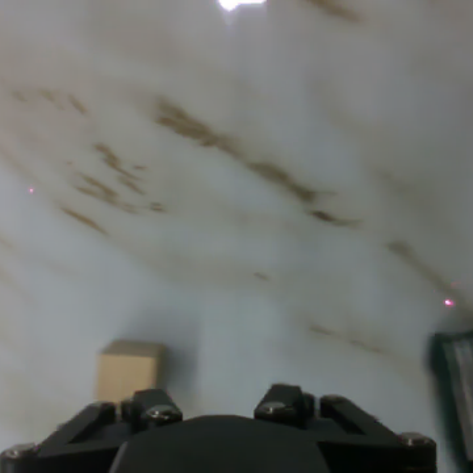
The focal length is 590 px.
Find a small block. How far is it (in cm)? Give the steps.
Location: (129, 359)
Edge pixels: (99, 368), (157, 374)
Size in pixels = sqrt((157 - 99)^2 + (374 - 368)^2) = 58 px
Real size: about 3.0 cm
Distance = focal length * real size / size in pixels = 590 * 3.0 / 58 = 30.5 cm
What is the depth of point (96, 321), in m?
0.337
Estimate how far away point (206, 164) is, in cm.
32.6
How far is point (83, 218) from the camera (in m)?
0.332
